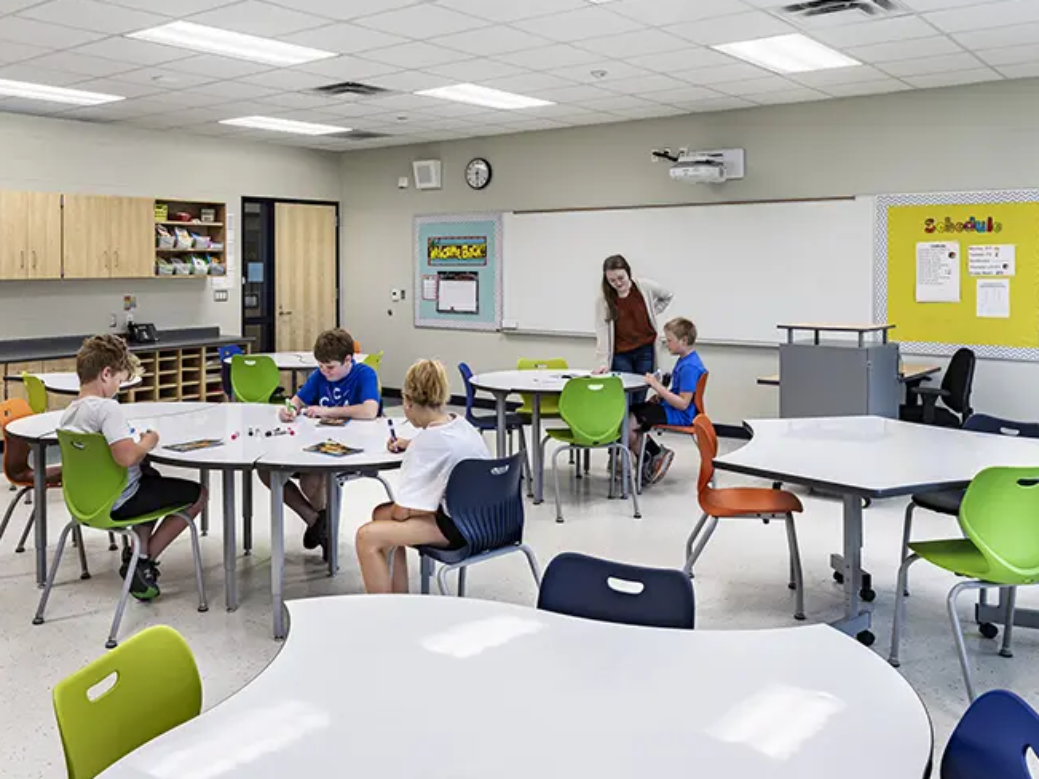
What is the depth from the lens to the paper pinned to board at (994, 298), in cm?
712.9
